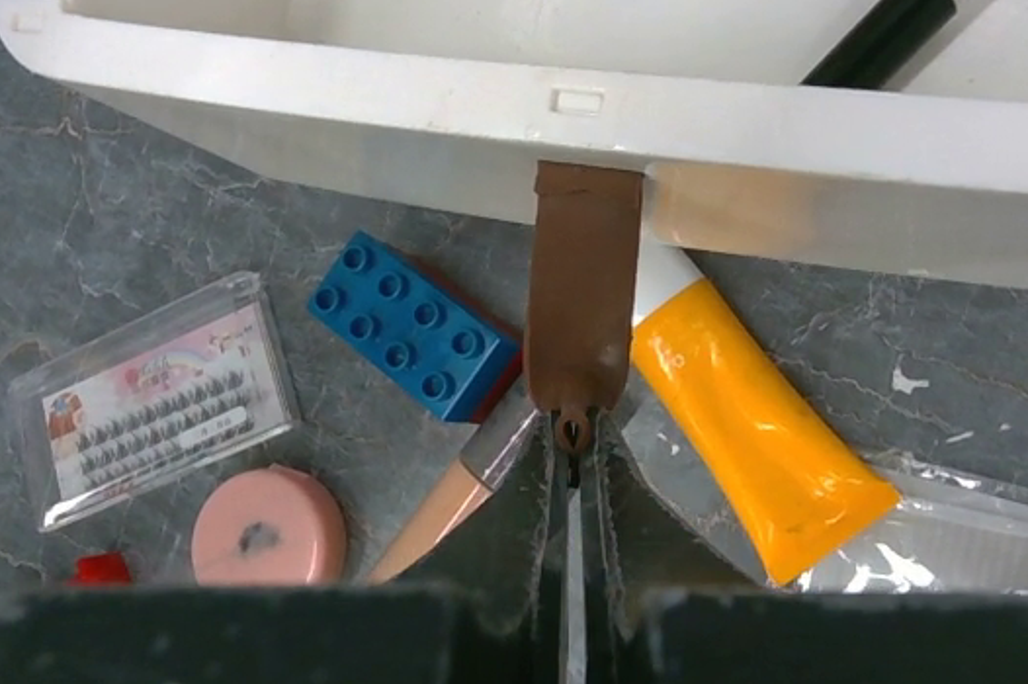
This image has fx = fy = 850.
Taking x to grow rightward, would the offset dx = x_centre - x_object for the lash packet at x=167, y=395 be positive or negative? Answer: positive
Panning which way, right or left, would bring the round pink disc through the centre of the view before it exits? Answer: left
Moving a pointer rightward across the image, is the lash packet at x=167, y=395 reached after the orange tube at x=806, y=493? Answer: no
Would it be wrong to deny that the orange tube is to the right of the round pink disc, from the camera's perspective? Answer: yes
